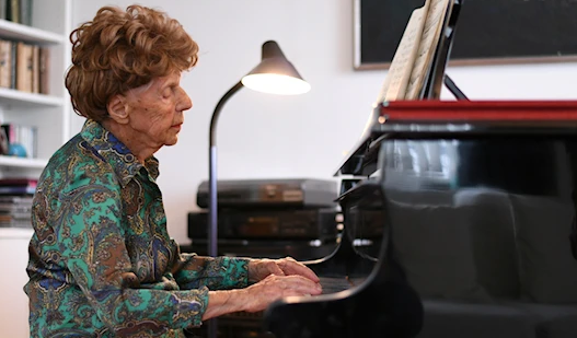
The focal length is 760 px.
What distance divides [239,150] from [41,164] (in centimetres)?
101

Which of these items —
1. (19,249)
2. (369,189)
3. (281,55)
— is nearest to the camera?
(369,189)

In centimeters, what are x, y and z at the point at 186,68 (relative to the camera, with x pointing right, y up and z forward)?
(-24, 24, 177)

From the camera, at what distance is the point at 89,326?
4.95 feet

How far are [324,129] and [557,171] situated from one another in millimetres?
2579

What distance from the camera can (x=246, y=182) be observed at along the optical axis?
134 inches

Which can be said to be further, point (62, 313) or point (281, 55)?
point (281, 55)

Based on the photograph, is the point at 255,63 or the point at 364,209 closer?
the point at 364,209

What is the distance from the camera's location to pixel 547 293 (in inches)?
45.4

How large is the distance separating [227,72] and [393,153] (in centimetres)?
280

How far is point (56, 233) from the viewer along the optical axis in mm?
1481

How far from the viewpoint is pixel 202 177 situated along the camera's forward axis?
3902 mm

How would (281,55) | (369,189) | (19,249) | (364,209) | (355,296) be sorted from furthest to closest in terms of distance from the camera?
(19,249)
(281,55)
(364,209)
(369,189)
(355,296)

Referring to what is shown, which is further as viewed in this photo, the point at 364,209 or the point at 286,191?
the point at 286,191

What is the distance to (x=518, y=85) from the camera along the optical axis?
3476mm

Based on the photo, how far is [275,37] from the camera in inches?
150

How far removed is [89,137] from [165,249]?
0.31 meters

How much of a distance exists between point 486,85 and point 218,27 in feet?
4.55

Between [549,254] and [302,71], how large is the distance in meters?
2.69

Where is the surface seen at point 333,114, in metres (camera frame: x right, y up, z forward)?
(0.22, 0.27, 3.71)

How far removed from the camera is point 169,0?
4.00 metres

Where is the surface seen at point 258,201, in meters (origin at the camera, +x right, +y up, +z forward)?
(-0.13, -0.14, 3.34)

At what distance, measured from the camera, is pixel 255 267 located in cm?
194
